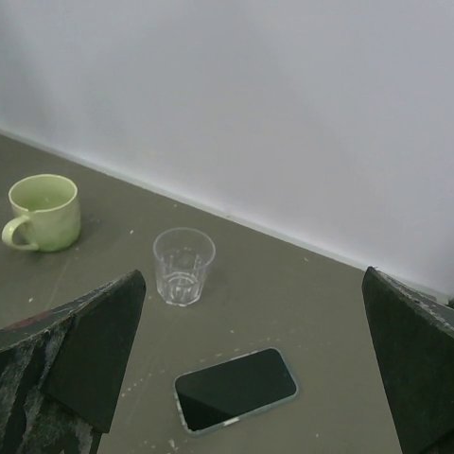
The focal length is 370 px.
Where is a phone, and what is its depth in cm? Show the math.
Pixel: (223, 392)
Opposite edges: (178, 409), (290, 372)
Size in the image = √((290 - 178)² + (409 - 372)²) = 118 px
Real size ≈ 14.8 cm
Depth = focal length · real size / size in the image = 370 · 14.8 / 118 = 46.4 cm
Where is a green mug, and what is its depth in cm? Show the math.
Pixel: (43, 200)
Opposite edges: (41, 175), (41, 251)
Size in the image = 251 - 175 = 76 px
Real size ≈ 11.4 cm
Depth = focal length · real size / size in the image = 370 · 11.4 / 76 = 55.5 cm
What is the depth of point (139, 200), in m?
0.697
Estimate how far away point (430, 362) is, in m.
0.093
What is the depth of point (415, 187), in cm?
60.5
